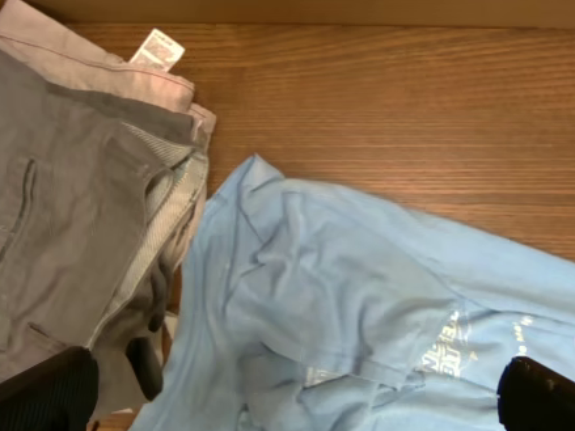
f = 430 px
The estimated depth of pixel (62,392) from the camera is 8.3 centimeters.
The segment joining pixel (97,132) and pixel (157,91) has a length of 8.1 centimeters.
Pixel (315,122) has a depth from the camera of 39.9 centimeters.
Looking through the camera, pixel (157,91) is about 36.4 centimeters away.
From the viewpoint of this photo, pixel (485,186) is 38.3 centimeters away.
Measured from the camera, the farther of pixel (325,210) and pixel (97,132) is pixel (325,210).
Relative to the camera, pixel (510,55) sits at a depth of 39.9 centimeters.
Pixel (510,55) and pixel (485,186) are 13.1 centimeters apart.
